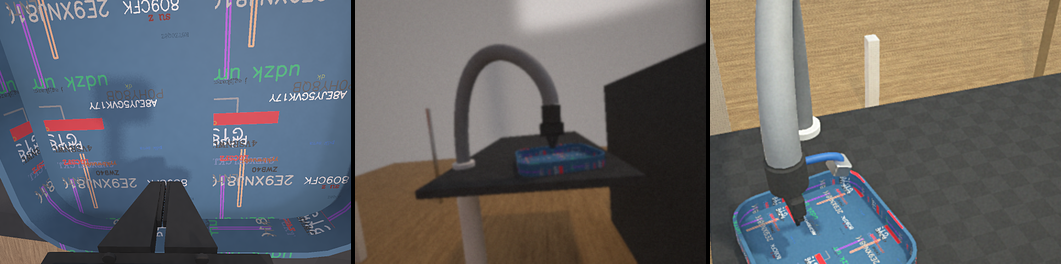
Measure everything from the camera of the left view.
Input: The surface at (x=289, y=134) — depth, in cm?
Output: about 17.1 centimetres
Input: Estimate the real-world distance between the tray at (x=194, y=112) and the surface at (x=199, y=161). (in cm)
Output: about 4.8 centimetres
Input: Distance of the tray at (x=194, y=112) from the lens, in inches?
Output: about 6.6 inches
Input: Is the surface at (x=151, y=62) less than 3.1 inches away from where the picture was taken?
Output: no
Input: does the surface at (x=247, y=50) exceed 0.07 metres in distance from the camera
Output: yes
